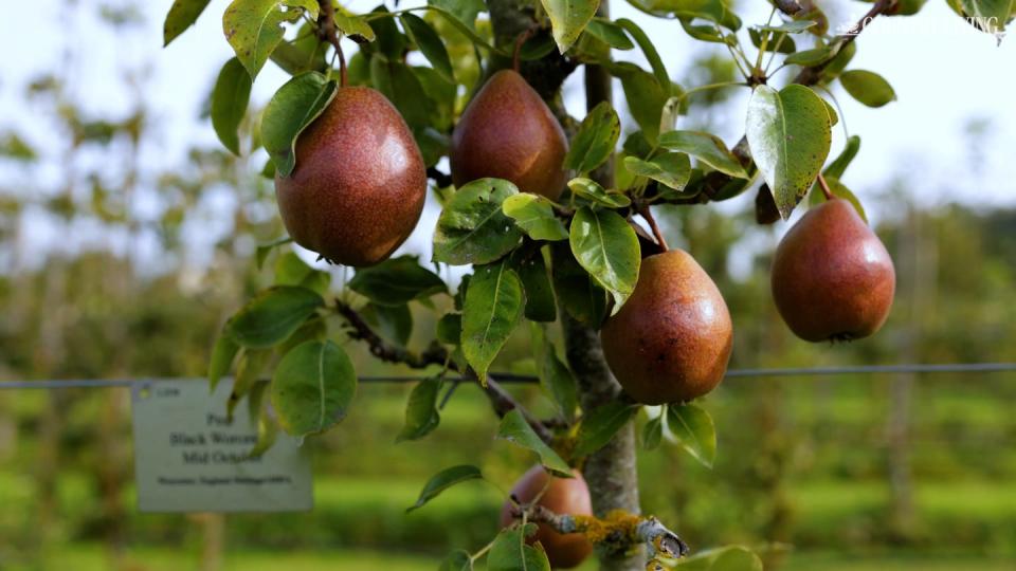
Prompt: Would you say the green leaf at [788, 141] or the tree branch at [435, 358] is farther from the camera?
(A) the tree branch
(B) the green leaf
Response: (A)

Prompt: Which one is less deep in the scene, pixel [502, 103] or pixel [212, 416]?
(A) pixel [212, 416]
(B) pixel [502, 103]
Response: (B)

Prompt: Report the point-to-point distance between the tree branch at [435, 358] and the green leaf at [788, 141].
(A) 704 millimeters
(B) 147 millimeters
(C) 1543 millimeters
(D) 321 millimeters
Response: (D)

Prompt: How far off is the pear at [354, 180] from whoever took this picture?
(A) 467 millimeters
(B) 767 millimeters
Response: (B)

Prompt: Depth to pixel [867, 276], please.
(A) 1838 millimeters
(B) 845 millimeters
Response: (B)

Prompt: How far does the pear at [354, 180] sit from pixel [867, 276]?
(A) 518 millimeters
(B) 295 millimeters
Response: (B)

Prompt: What's the distance from my viewpoint to pixel [260, 22]?
(A) 2841 millimeters
(B) 1177 millimeters
(C) 757 millimeters
(D) 1828 millimeters
Response: (C)

